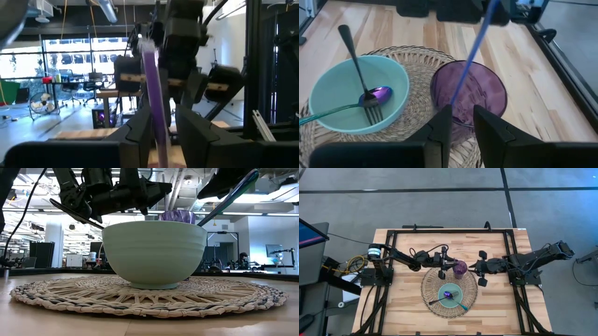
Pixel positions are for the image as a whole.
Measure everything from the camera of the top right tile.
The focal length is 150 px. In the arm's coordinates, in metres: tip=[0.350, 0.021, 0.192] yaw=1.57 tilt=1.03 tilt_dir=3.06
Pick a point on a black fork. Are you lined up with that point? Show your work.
Black fork: pixel (358, 70)
Spot straight below the gripper: (438, 164)
Gap right in the picture: about -0.162 m
Gap up in the picture: about 0.141 m
Picture right, in the arm's axes = (cos(yaw), sin(yaw)) = (cos(1.57), sin(1.57)) = (0.001, 1.000)
Picture up, in the arm's axes = (-sin(yaw), cos(yaw)) = (-1.000, 0.001)
Move = gap right * picture right + gap up * picture up = -0.162 * (0.001, 1.000) + 0.141 * (-1.000, 0.001) = (-0.141, -0.162) m
Target = tip + move = (0.350, 0.021) + (-0.141, -0.162) = (0.209, -0.141) m
Length of the move = sqrt((-0.141)^2 + (-0.162)^2) = 0.215 m
Lined up (within 0.02 m)? 0.215 >= 0.02, so no
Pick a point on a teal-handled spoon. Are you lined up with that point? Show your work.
Teal-handled spoon: pixel (376, 95)
Spot straight below the gripper: (438, 164)
Gap right in the picture: about -0.128 m
Gap up in the picture: about 0.110 m
Picture right, in the arm's axes = (cos(yaw), sin(yaw)) = (cos(1.57), sin(1.57)) = (0.001, 1.000)
Picture up, in the arm's axes = (-sin(yaw), cos(yaw)) = (-1.000, 0.001)
Move = gap right * picture right + gap up * picture up = -0.128 * (0.001, 1.000) + 0.110 * (-1.000, 0.001) = (-0.110, -0.128) m
Target = tip + move = (0.350, 0.021) + (-0.110, -0.128) = (0.240, -0.107) m
Length of the move = sqrt((-0.110)^2 + (-0.128)^2) = 0.169 m
Lined up (within 0.02 m)? 0.169 >= 0.02, so no
